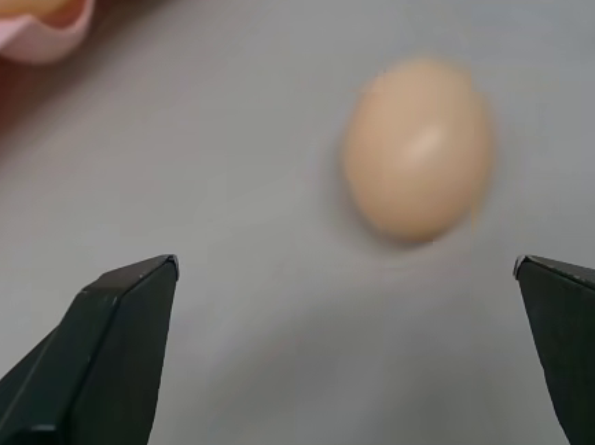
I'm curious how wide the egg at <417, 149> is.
1.8 inches
